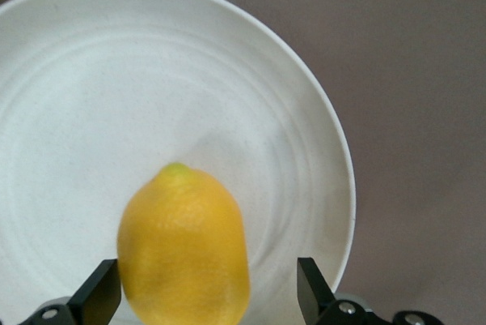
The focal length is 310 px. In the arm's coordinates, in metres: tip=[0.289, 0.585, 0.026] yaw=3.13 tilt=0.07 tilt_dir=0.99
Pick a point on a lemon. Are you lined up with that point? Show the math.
Lemon: at (183, 263)
Where the gripper would land: (208, 264)
Offset right in the image ≈ -0.008 m
Offset up in the image ≈ 0.015 m
Image right, in the arm's axes = (cos(yaw), sin(yaw)) = (cos(3.13), sin(3.13)) = (-1.000, 0.012)
Image up, in the arm's axes = (-sin(yaw), cos(yaw)) = (-0.012, -1.000)
Move = offset right × image right + offset up × image up = -0.008 × (-1.000, 0.012) + 0.015 × (-0.012, -1.000) = (0.008, -0.015) m
Goal = tip + move = (0.289, 0.585) + (0.008, -0.015) = (0.297, 0.570) m
Length of the move = √(0.008² + (-0.015)²) = 0.017 m
Lined up (within 0.02 m)? 0.017 < 0.02, so yes
